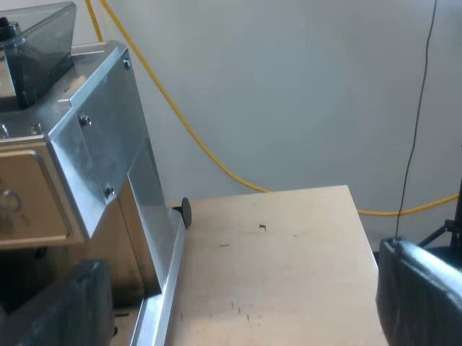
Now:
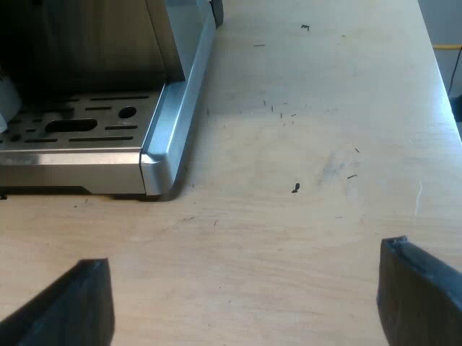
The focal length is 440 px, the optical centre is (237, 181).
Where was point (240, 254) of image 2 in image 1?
out of view
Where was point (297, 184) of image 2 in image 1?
out of view
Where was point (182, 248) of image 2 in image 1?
out of view
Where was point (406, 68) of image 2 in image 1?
[350, 266]
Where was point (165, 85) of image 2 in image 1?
[143, 300]
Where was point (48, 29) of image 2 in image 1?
[41, 261]
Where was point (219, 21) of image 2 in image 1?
[188, 224]
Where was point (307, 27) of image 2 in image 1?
[264, 227]
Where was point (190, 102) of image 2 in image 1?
[166, 313]
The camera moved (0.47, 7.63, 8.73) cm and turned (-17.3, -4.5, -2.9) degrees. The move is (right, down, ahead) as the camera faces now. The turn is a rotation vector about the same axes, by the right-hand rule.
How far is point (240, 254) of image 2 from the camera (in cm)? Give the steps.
Match in image 1: out of view, so can't triangulate
Depth ≈ 39.0 cm
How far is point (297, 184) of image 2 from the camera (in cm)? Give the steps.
Match in image 1: out of view, so can't triangulate
Depth ≈ 43.5 cm
